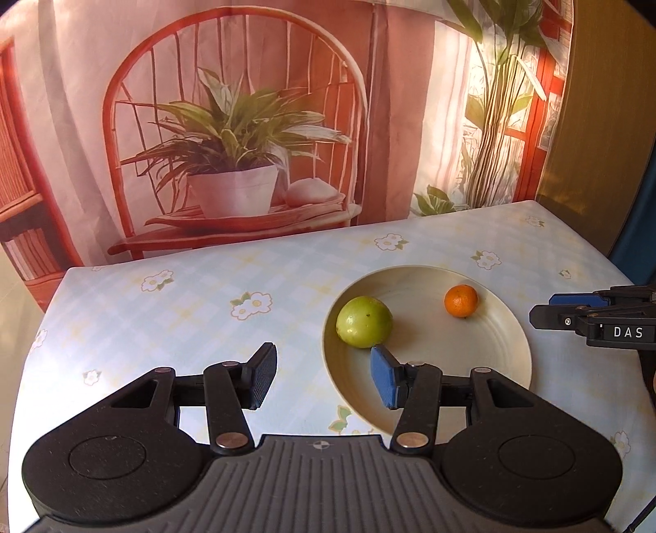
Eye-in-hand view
1. Let me know the depth of the point at column 277, row 329.
[a] 5.4 inches
[b] 11.6 inches
[b] 11.6 inches
2. Check whether the distance from the camera to the point at column 426, row 195 is below 40 inches.
[a] Yes
[b] No
[a] Yes
3. From the camera, how far is the point at column 450, row 364?
[a] 3.4 inches
[b] 4.9 inches
[c] 10.0 inches
[d] 7.0 inches
[c] 10.0 inches
4. Depth check: which is nearer the camera, the point at column 169, row 345 or the point at column 310, row 404?
[a] the point at column 310, row 404
[b] the point at column 169, row 345
[a] the point at column 310, row 404
5. Along the viewing direction, how far away is the point at column 232, row 40?
[a] 5.9 inches
[b] 11.9 inches
[b] 11.9 inches
6. How far is the point at column 332, row 215 from where the picture was taken?
[a] 13.4 inches
[b] 21.0 inches
[b] 21.0 inches
7. Based on this photo, what's the distance between the point at column 169, row 345 and the point at column 450, row 364?
[a] 5.9 inches
[b] 10.7 inches
[b] 10.7 inches
